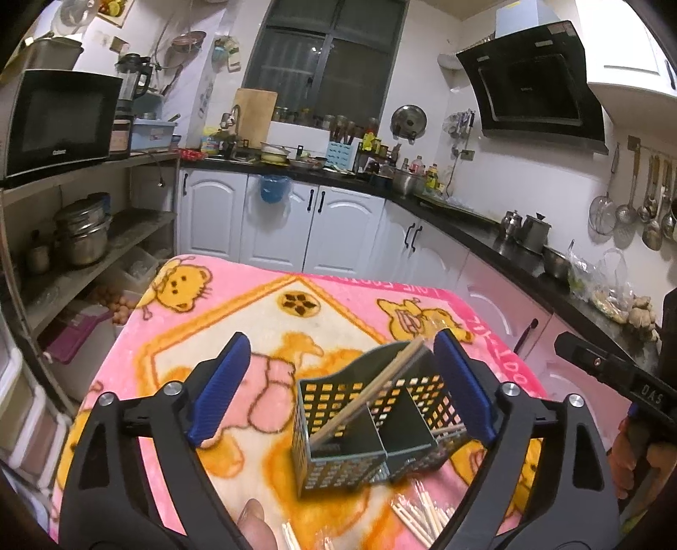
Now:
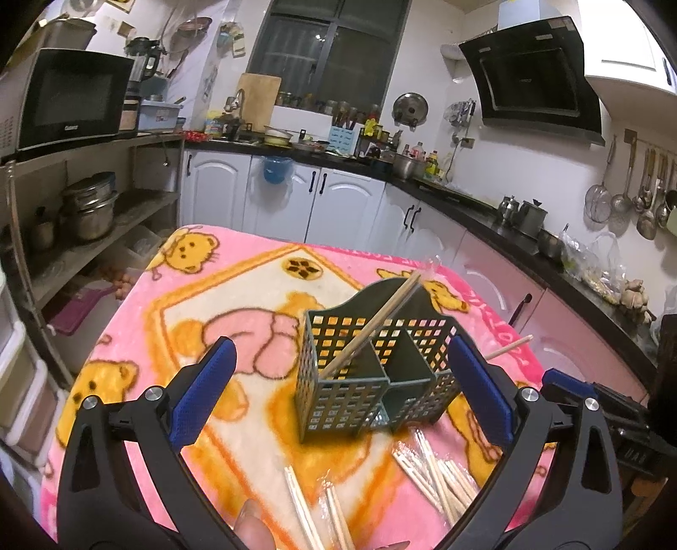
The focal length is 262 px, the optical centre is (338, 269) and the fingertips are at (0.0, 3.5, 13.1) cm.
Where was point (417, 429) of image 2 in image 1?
[417, 481]
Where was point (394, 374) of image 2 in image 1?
[391, 437]
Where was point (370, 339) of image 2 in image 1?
[367, 404]
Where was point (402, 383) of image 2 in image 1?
[400, 452]
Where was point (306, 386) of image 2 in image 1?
[302, 445]
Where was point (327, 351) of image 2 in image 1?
[322, 413]
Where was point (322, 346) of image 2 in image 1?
[316, 409]
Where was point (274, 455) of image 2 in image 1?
[272, 513]
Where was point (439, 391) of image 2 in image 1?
[440, 447]
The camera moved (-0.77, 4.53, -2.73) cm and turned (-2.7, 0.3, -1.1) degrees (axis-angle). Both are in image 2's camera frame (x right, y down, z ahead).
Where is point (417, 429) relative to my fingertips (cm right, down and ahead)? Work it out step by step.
In image 1: (417, 481)
Lens distortion: too large to triangulate
Depth ~ 25.1 cm
Right of the camera ~ 9.2 cm
Down from the camera ~ 18.6 cm
Offset = (right, down, depth) - fingertips = (9.2, 18.6, 25.1) - (0.0, 3.5, 13.1) = (9.2, 15.1, 12.0) cm
Between the fingers? no
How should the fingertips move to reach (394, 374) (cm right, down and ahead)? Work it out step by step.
In image 1: (391, 437)
Lens distortion: too large to triangulate
Depth ~ 27.0 cm
Right of the camera ~ 6.2 cm
Down from the camera ~ 11.7 cm
Offset = (right, down, depth) - fingertips = (6.2, 11.7, 27.0) - (0.0, 3.5, 13.1) = (6.2, 8.2, 13.9) cm
Between the fingers? no
